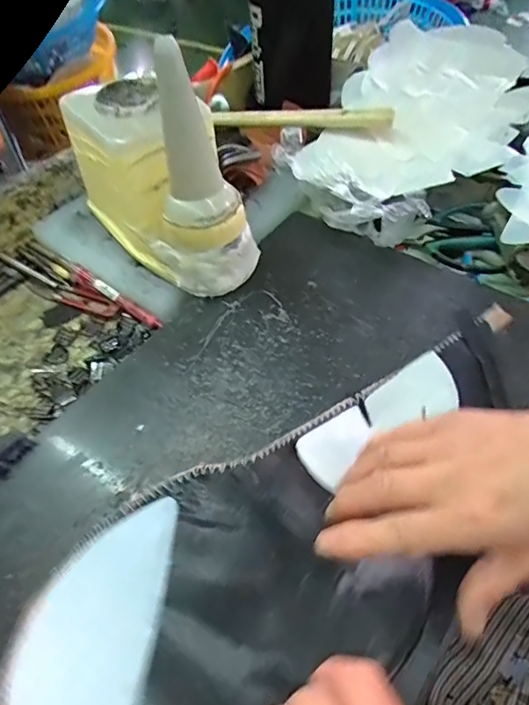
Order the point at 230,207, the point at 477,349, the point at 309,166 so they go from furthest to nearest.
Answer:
the point at 309,166 > the point at 230,207 > the point at 477,349

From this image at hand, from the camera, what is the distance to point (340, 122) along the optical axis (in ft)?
1.806

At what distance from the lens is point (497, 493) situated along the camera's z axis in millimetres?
226

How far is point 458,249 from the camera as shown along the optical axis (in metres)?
0.509

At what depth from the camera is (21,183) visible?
528mm

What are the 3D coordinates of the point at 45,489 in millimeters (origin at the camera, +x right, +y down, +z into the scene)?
(-156, 97, 348)

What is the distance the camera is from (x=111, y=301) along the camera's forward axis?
49.0 centimetres

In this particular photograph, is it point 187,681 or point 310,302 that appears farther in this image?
point 310,302

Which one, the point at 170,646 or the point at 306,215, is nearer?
the point at 170,646

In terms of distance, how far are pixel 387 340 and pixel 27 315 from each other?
0.356 meters

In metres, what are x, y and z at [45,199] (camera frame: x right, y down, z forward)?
(-0.247, -0.173, 0.553)

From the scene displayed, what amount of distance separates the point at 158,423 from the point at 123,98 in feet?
1.019

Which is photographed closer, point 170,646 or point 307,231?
point 170,646

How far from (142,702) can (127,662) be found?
0.020m

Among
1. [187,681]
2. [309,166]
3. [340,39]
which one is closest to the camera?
[187,681]

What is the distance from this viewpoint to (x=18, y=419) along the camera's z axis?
0.418 m

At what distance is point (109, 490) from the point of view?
34.3 cm

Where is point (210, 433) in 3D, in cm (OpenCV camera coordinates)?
(-4.1, 6.1, 36.8)

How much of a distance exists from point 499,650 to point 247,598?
0.769 feet

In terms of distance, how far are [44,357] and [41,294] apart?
0.289 ft

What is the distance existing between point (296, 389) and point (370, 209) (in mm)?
189

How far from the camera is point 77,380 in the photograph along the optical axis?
0.437 metres

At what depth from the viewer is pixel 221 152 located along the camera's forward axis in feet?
1.835
